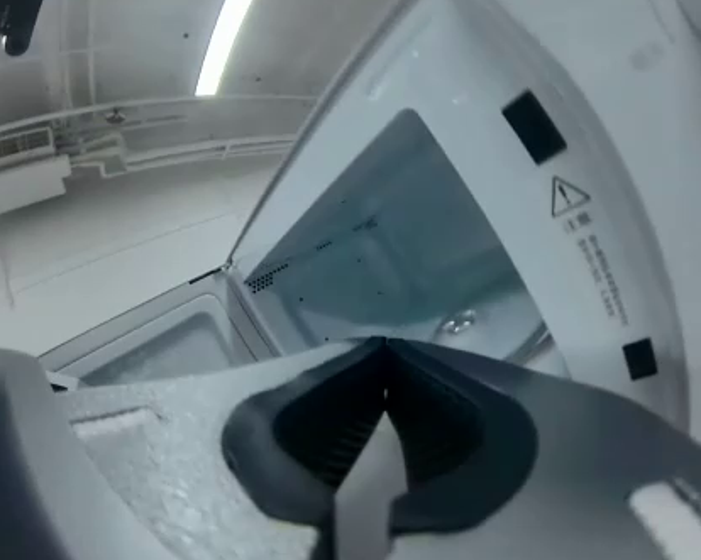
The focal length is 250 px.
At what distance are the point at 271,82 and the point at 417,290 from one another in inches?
146.26

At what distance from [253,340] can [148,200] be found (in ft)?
9.838

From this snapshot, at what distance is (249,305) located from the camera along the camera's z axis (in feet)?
0.955

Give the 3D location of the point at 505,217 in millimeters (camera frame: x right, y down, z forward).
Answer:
(53, -19, 75)

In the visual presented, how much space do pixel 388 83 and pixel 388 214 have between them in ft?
1.055

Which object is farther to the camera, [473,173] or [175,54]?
[175,54]

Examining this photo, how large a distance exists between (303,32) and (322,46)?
42.9 centimetres

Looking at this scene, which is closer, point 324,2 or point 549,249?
point 549,249

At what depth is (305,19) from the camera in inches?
75.18

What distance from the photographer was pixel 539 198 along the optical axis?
6.4cm

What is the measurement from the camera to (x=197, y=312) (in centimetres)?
26.3

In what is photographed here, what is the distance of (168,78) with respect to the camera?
6.087 ft

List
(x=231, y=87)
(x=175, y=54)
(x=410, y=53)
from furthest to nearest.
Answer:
(x=231, y=87), (x=175, y=54), (x=410, y=53)

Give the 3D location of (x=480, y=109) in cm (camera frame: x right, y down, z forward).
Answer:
(4.0, -5.2, 6.0)

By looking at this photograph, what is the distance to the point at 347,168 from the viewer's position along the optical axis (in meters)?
0.111

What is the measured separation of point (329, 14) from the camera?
6.390 ft

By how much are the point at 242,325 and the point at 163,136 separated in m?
3.056

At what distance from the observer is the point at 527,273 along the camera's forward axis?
0.261 feet

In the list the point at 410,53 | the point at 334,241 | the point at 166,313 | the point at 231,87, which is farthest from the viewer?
the point at 231,87

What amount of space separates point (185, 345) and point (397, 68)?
0.301 meters

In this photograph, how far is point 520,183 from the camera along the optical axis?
6.5 cm

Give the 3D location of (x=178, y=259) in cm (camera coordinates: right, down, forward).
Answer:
(-174.7, -12.9, 238.7)
